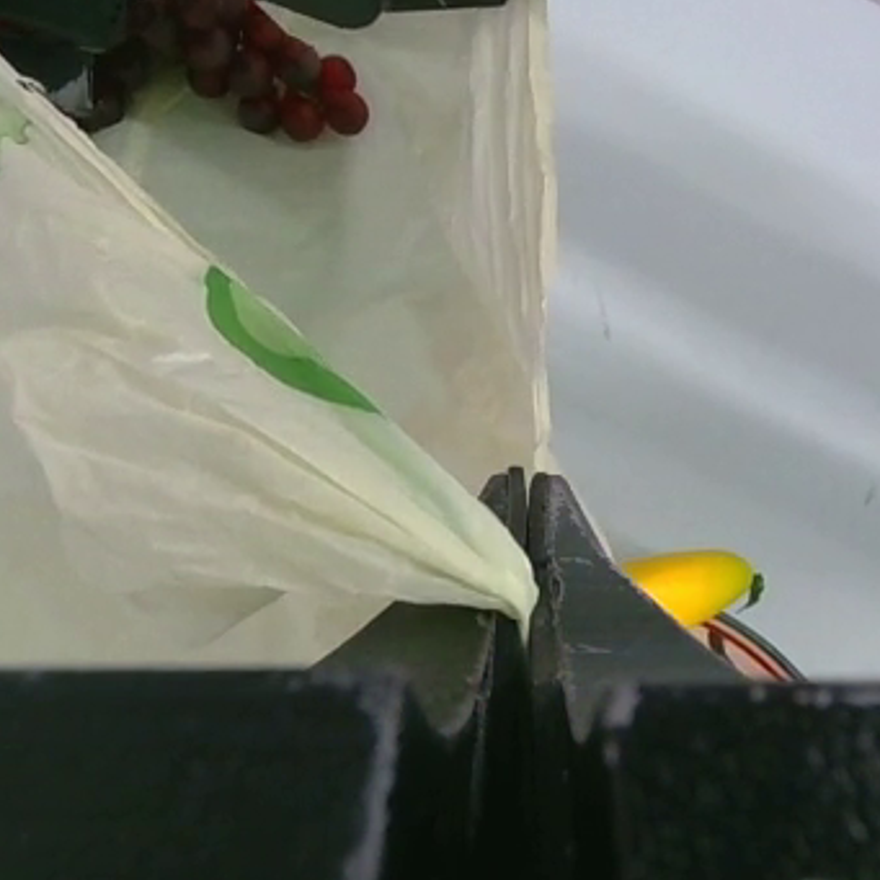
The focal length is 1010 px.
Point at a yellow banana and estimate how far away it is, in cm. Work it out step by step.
Location: (692, 584)
Opposite edges: (690, 553), (699, 622)
Size in the image = sqrt((699 - 690)^2 + (622 - 553)^2) = 70 px
True size ≈ 2.3 cm
Depth = focal length * true size / size in the image = 1010 * 2.3 / 70 = 33.2 cm
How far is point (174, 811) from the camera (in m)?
0.03
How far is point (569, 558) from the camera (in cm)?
11.1
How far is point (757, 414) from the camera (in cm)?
44.7
